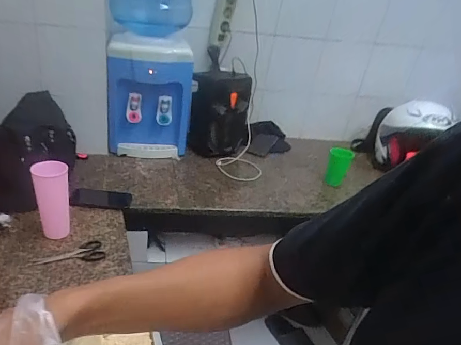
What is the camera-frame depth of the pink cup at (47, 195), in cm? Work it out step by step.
Edge pixels: (48, 160), (52, 240)
Real size across the view ≈ 18.0 cm
Apparent size = √((52 - 48)² + (240 - 160)²) = 80 px
Focal length ≈ 370 px
Depth = focal length · real size / apparent size = 370 · 18.0 / 80 = 83.2 cm
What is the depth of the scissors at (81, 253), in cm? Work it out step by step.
Edge pixels: (31, 261), (105, 257)
Real size across the view ≈ 16.7 cm
Apparent size = √((105 - 31)² + (261 - 257)²) = 74 px
Depth = focal length · real size / apparent size = 370 · 16.7 / 74 = 83.5 cm
